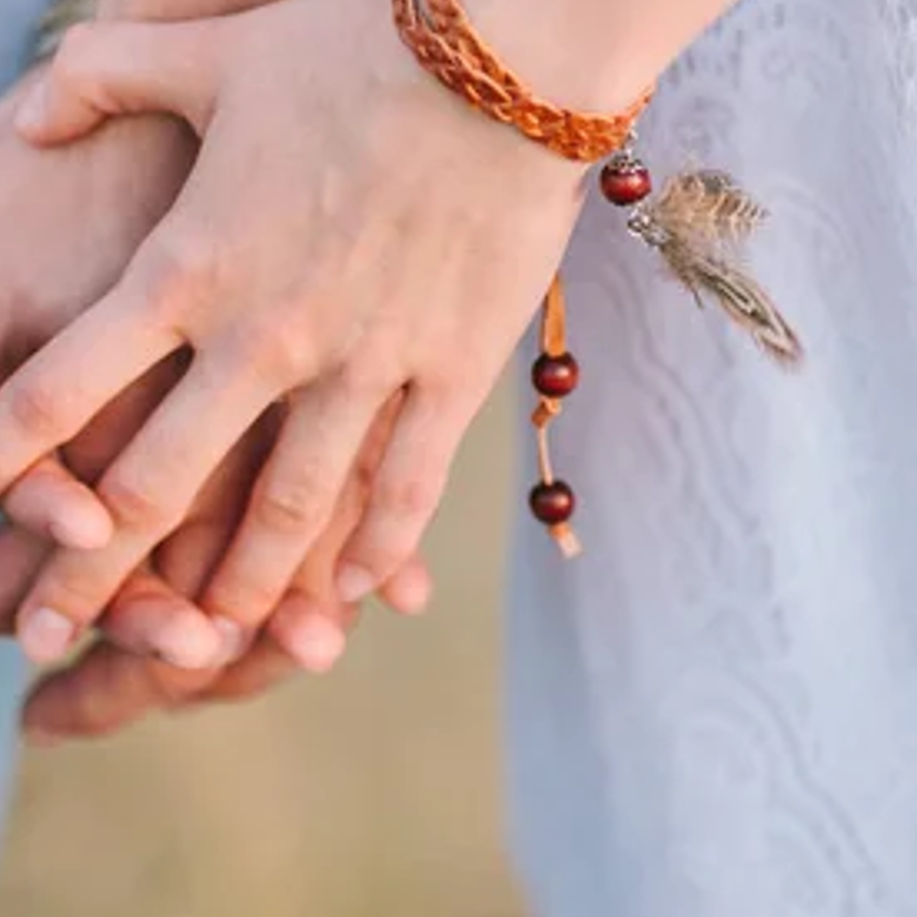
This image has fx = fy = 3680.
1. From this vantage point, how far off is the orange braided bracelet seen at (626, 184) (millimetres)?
around 801mm
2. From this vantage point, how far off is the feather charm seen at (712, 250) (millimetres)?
around 818mm
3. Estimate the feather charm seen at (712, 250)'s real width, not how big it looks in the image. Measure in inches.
around 1.0in
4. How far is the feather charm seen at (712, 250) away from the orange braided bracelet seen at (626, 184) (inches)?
around 1.2in
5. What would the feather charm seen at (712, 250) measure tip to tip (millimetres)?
around 59mm
